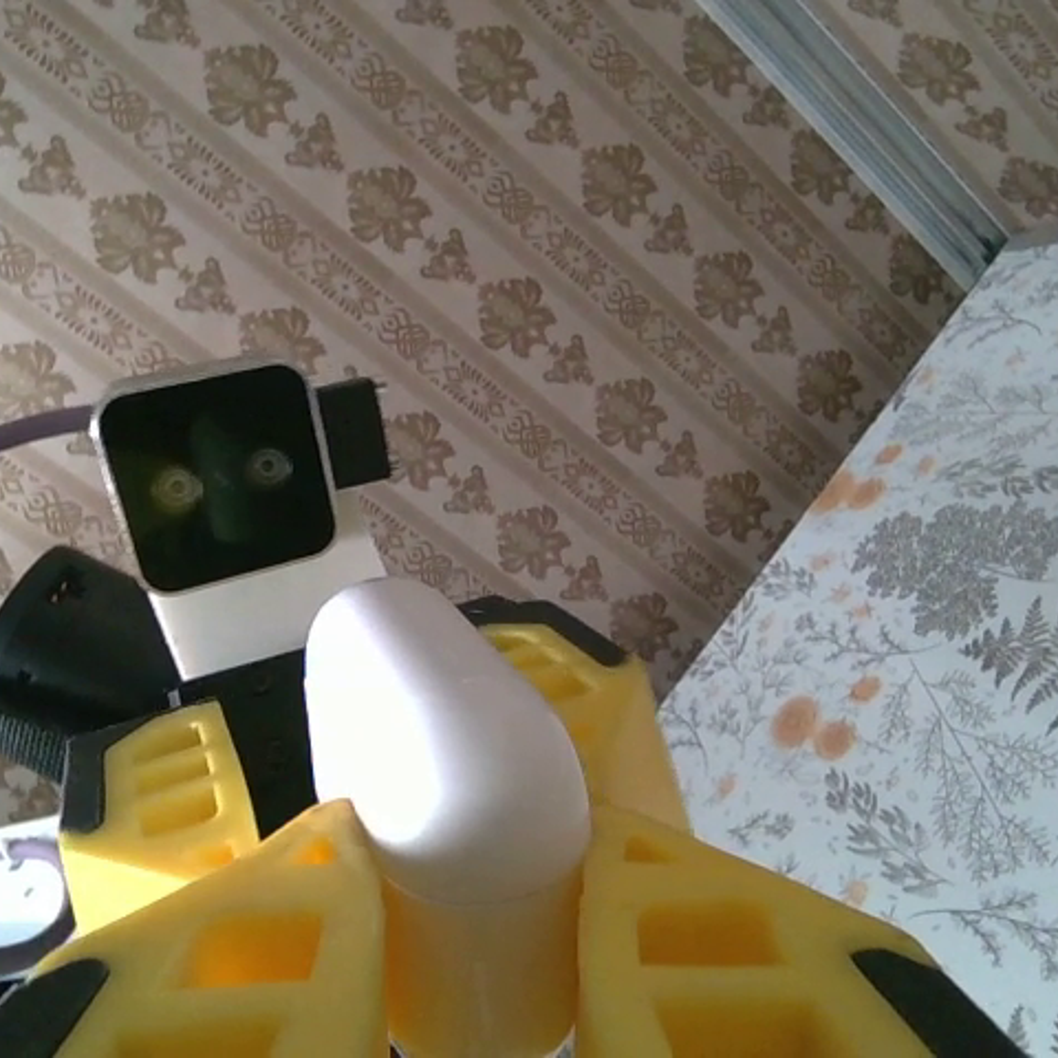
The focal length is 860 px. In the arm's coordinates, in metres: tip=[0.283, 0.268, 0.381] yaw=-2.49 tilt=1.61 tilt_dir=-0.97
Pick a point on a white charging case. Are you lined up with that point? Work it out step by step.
White charging case: pixel (439, 726)
Spot straight below the gripper: (478, 856)
Error right in the picture ≈ 0.013 m, after correcting for the viewing angle (in raw pixels, the point is left of the landing spot)
Error up in the picture ≈ -0.006 m, after correcting for the viewing angle (in raw pixels, the point is above the landing spot)
Picture right, in the arm's axes = (cos(yaw), sin(yaw)) = (cos(-2.49), sin(-2.49)) = (-0.795, -0.606)
Picture up, in the arm's axes = (-sin(yaw), cos(yaw)) = (0.606, -0.795)
Move = error right × picture right + error up × picture up = 0.013 × (-0.795, -0.606) + (-0.006) × (0.606, -0.795) = (-0.014, -0.003) m
Target = tip + move = (0.283, 0.268) + (-0.014, -0.003) = (0.269, 0.265) m
Length of the move = √((-0.014)² + (-0.003)²) = 0.014 m
Lined up (within 0.02 m)? 0.014 < 0.02, so yes
